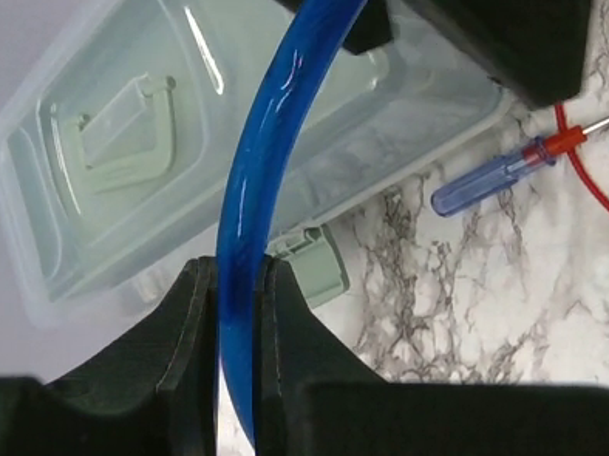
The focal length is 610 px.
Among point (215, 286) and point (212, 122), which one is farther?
point (212, 122)

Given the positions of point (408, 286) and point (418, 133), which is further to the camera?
point (408, 286)

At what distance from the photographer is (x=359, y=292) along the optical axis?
1.819 ft

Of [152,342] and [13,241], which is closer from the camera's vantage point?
[152,342]

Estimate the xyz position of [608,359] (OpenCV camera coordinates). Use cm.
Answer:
(20.9, 9.0, 43.3)

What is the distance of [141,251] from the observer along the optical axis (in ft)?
1.35

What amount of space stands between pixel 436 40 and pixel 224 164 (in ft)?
0.43

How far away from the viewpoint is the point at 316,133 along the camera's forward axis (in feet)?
1.00

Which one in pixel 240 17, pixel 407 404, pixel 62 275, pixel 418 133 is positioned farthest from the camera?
pixel 62 275

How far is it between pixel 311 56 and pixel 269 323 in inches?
2.44

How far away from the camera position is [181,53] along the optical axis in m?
0.35

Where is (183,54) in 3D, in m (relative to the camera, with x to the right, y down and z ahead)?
(-0.072, -0.103, 0.352)

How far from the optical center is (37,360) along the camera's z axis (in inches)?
24.67

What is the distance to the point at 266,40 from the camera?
306 millimetres

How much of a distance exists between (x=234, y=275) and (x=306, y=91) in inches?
1.77

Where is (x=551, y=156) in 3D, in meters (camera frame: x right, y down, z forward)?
(0.170, -0.049, 0.426)

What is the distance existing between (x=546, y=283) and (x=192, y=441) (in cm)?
42.5

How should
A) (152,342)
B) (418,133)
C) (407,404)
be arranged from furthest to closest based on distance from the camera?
(418,133)
(152,342)
(407,404)

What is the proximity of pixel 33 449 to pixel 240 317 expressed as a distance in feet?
0.33

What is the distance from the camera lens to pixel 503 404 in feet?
0.11

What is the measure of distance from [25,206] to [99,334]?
229 mm

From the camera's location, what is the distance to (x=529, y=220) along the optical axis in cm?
45.4

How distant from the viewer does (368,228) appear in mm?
540
